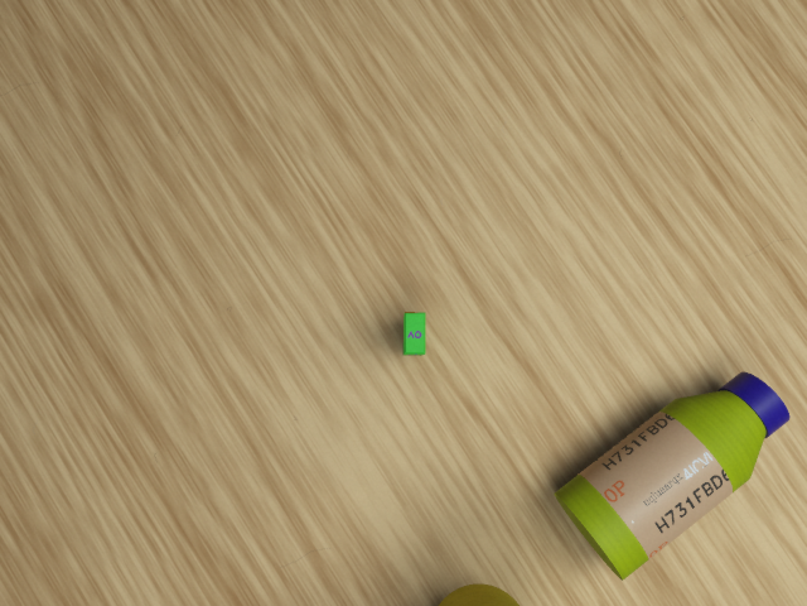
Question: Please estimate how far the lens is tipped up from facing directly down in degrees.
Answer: 5°.

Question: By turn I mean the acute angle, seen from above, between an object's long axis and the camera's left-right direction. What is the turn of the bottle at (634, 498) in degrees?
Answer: 37°.

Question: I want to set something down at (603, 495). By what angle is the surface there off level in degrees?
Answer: 42°.

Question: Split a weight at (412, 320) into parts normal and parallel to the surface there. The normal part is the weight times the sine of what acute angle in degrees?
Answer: 88°.

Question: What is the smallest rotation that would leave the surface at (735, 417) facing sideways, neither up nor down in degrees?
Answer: 56°.

